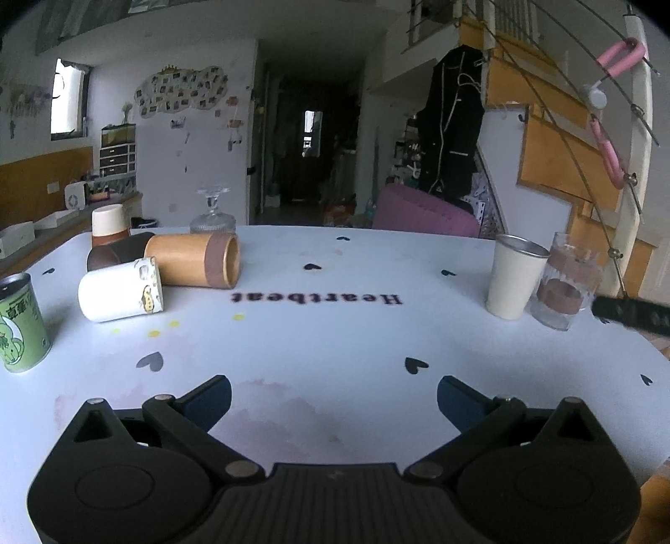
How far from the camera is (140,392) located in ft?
0.718

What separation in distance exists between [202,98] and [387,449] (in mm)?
2978

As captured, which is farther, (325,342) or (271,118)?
(271,118)

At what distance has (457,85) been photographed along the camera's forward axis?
90.4 centimetres

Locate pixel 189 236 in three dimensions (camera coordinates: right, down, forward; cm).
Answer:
(-18.3, -8.7, 36.0)

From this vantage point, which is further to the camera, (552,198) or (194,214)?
(194,214)

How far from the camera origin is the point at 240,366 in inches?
10.48

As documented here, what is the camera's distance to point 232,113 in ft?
7.421

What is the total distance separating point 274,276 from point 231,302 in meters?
0.092

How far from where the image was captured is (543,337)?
0.350 metres

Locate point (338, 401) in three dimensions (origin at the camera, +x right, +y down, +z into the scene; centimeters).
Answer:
(0.3, 7.7, 24.2)

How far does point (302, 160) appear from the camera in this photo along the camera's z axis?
12.933ft

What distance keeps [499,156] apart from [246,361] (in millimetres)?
961

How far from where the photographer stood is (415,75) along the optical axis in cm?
144.7

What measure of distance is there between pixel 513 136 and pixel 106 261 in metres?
1.019

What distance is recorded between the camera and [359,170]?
273.2 cm

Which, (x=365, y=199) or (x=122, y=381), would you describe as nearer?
(x=122, y=381)

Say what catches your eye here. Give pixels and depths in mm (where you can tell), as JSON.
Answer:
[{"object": "upside-down stemmed glass", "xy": [212, 216]}, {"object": "green can", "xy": [21, 329]}, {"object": "white table", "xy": [335, 335], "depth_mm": 324}, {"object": "bamboo cup", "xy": [195, 260], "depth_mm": 347}, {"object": "dark brown cup", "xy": [115, 251], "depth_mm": 314}]
